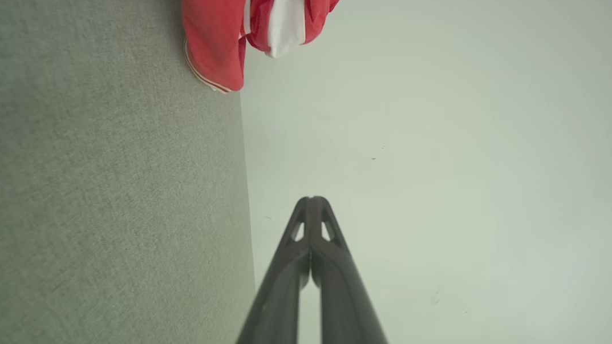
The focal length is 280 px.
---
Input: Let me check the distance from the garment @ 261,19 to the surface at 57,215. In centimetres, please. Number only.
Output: 15.7
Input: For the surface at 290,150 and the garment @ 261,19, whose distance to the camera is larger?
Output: surface at 290,150
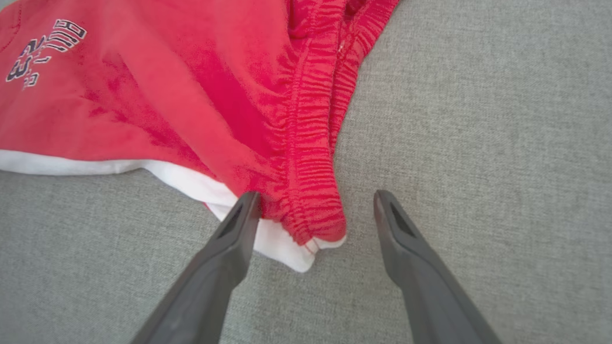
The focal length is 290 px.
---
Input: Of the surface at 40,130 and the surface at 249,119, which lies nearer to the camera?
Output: surface at 249,119
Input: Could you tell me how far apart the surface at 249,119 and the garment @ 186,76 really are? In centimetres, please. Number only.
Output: 3.9
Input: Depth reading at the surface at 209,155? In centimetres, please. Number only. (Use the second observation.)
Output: 11.9
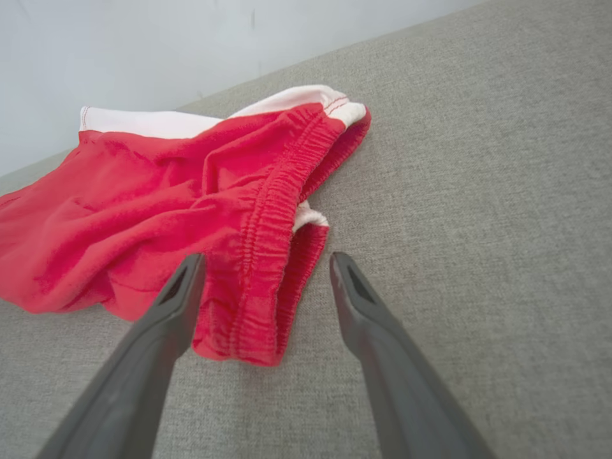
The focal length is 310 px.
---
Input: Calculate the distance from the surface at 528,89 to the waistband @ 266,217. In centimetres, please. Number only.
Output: 14.6
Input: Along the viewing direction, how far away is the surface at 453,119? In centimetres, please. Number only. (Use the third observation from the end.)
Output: 53.7
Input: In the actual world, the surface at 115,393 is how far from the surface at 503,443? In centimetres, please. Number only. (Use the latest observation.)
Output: 10.5
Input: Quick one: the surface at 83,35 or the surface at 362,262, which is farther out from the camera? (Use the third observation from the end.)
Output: surface at 362,262
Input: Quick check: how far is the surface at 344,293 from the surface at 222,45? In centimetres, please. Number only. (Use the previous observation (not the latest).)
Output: 12.1
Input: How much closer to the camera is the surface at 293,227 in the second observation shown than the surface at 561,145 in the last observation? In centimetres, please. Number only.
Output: 2.8
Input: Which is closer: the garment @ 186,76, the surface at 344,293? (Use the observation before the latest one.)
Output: surface at 344,293
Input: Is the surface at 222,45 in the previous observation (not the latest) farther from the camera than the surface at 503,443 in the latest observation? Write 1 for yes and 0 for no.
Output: 1
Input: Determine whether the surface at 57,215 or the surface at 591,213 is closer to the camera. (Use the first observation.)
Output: surface at 57,215
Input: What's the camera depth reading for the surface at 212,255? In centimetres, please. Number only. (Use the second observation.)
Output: 7.9
